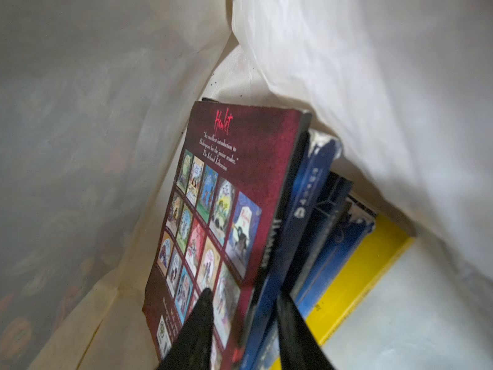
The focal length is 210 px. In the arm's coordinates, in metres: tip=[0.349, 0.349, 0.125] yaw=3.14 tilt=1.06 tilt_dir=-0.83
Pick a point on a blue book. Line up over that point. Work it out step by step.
Blue book: pixel (324, 147)
Where the gripper would land: (238, 299)
Error right in the picture ≈ 0.046 m
Error up in the picture ≈ 0.055 m
Picture right, in the arm's axes = (cos(yaw), sin(yaw)) = (cos(3.14), sin(3.14)) = (-1.000, 0.002)
Picture up, in the arm's axes = (-sin(yaw), cos(yaw)) = (-0.002, -1.000)
Move = error right × picture right + error up × picture up = 0.046 × (-1.000, 0.002) + 0.055 × (-0.002, -1.000) = (-0.046, -0.055) m
Goal = tip + move = (0.349, 0.349) + (-0.046, -0.055) = (0.303, 0.294) m
Distance to move = √((-0.046)² + (-0.055)²) = 0.072 m
Lined up already (within 0.02 m)? 0.072 ≥ 0.02, so no
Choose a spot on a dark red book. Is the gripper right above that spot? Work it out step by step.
Dark red book: pixel (242, 152)
Where the gripper would land: (238, 299)
Error right in the picture ≈ 0.005 m
Error up in the picture ≈ 0.065 m
Picture right, in the arm's axes = (cos(yaw), sin(yaw)) = (cos(3.14), sin(3.14)) = (-1.000, 0.002)
Picture up, in the arm's axes = (-sin(yaw), cos(yaw)) = (-0.002, -1.000)
Move = error right × picture right + error up × picture up = 0.005 × (-1.000, 0.002) + 0.065 × (-0.002, -1.000) = (-0.005, -0.065) m
Goal = tip + move = (0.349, 0.349) + (-0.005, -0.065) = (0.344, 0.284) m
Distance to move = √((-0.005)² + (-0.065)²) = 0.065 m
Lined up (within 0.02 m)? 0.065 ≥ 0.02, so no
